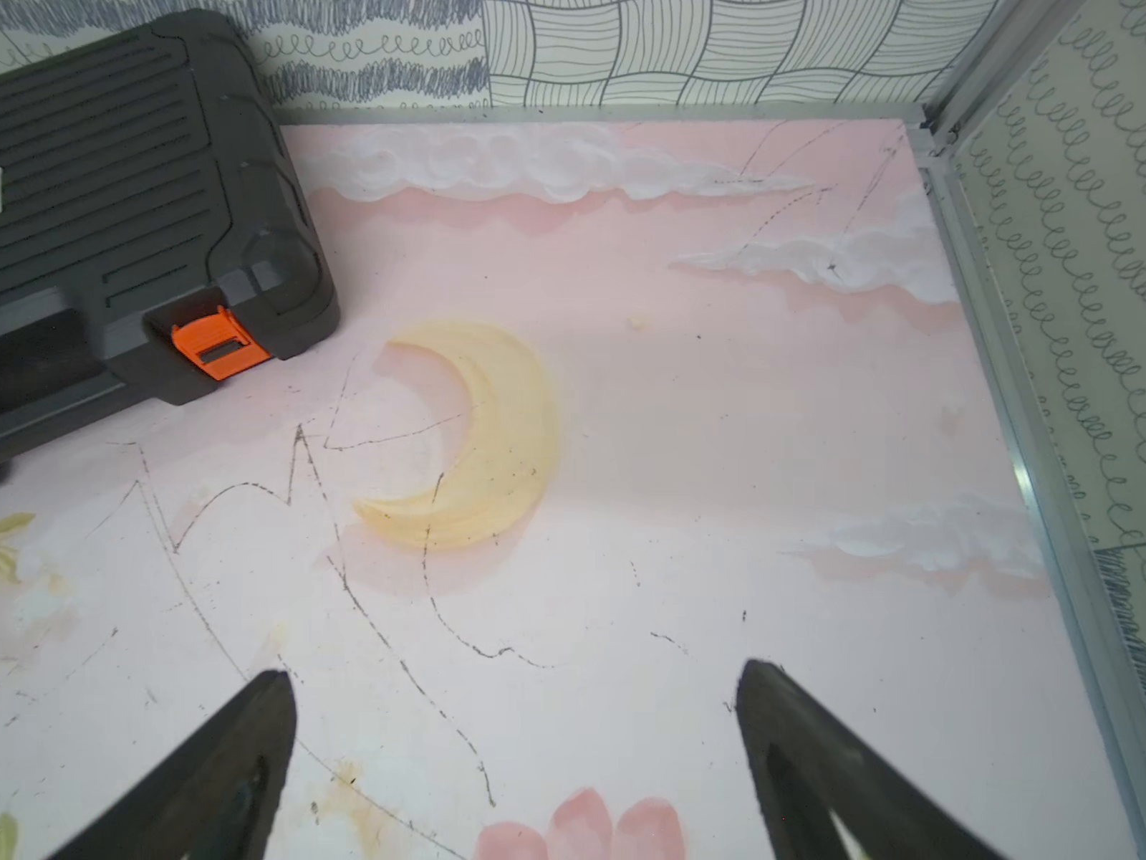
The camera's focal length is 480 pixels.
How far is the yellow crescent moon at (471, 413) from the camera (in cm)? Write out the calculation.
True size ≈ 14.7 cm
Endpoints: (442, 549), (490, 325)
Size in pixels = √((490 - 442)² + (549 - 325)²) = 229 px
Depth = focal length · true size / size in pixels = 480 · 14.7 / 229 = 30.8 cm
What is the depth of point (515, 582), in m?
0.281
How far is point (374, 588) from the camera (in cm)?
28.4
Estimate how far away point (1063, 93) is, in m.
0.340
